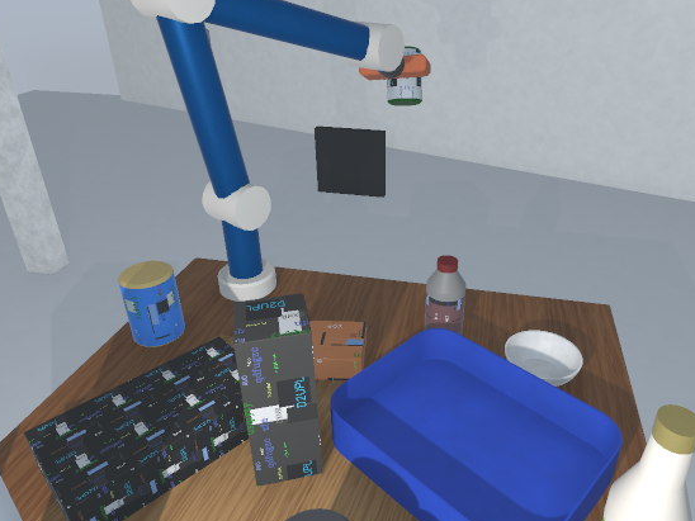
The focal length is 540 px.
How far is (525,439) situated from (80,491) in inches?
18.78

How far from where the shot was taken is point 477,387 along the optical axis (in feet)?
2.373

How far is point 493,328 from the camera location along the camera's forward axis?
836 millimetres

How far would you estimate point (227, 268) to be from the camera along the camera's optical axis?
3.149ft

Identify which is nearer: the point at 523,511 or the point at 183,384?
the point at 523,511

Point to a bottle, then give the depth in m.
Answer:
(445, 297), 0.767 m

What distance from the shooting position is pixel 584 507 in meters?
0.527

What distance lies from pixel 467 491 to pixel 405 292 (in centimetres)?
40.0

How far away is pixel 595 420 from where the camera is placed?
24.11 inches

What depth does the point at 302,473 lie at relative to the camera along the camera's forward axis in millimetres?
617

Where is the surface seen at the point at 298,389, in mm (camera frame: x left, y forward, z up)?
(48, 557, -130)

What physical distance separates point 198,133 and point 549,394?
593mm

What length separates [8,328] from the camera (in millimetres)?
2168

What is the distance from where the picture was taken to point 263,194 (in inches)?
34.25

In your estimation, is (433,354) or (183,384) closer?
(183,384)

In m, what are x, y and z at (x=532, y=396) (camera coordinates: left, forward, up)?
(-0.234, 0.674, -0.172)

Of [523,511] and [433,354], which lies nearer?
[523,511]

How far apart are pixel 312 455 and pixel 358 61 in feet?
2.017
